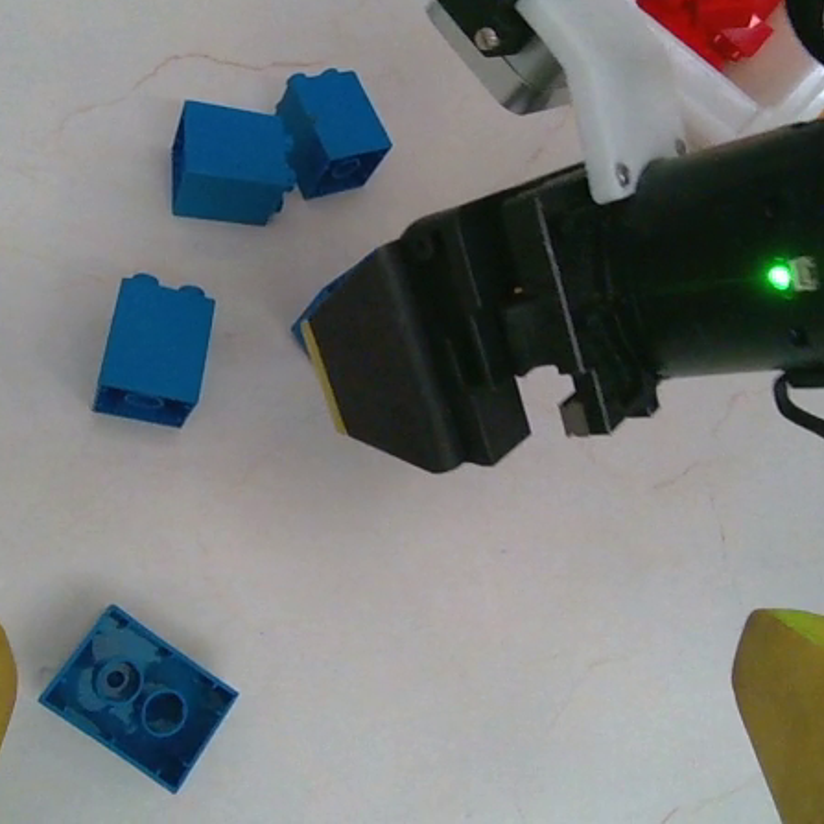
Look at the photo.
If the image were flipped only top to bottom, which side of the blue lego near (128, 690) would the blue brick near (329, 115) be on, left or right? right
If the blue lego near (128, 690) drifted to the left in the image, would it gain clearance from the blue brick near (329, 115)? yes
